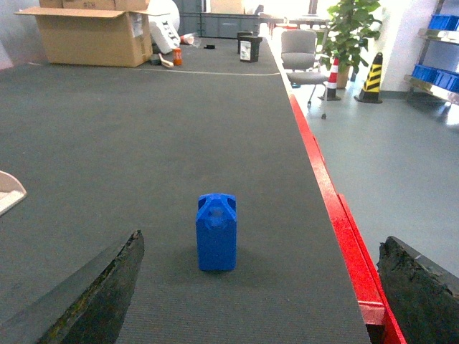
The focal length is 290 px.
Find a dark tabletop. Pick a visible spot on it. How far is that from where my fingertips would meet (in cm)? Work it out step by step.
Where the fingertips would meet: at (259, 242), depth: about 10.1 cm
Dark tabletop: at (144, 143), depth: about 67.6 cm
Forward = object depth - fingertip depth = 67.6 - 10.1 = 57.5 cm
Right of the fingertips: about -22.0 cm
Down from the fingertips: about -10.3 cm
Total distance = sqrt(forward^2 + right^2 + down^2) = sqrt(57.5^2 + (-22.0)^2 + (-10.3)^2) = 62.4 cm
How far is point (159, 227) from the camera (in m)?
0.419
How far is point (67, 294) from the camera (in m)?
0.069
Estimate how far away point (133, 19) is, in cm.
136.1
